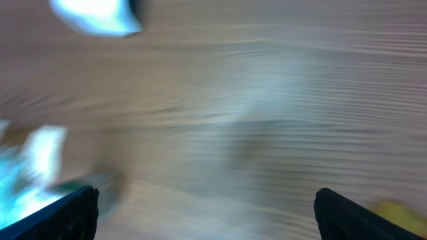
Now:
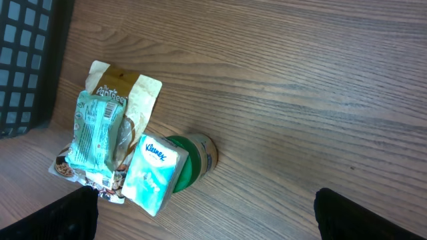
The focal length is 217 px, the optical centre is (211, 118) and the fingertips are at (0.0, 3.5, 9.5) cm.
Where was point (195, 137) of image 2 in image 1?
[94, 178]
